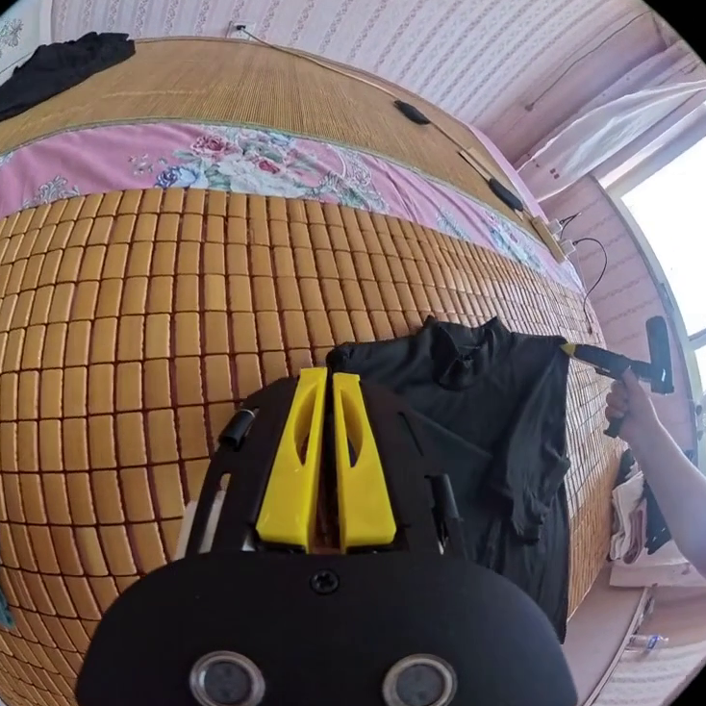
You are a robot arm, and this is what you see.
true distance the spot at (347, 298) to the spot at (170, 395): 21 centimeters
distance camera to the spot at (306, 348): 26 centimeters
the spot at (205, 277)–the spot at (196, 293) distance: 2 centimeters
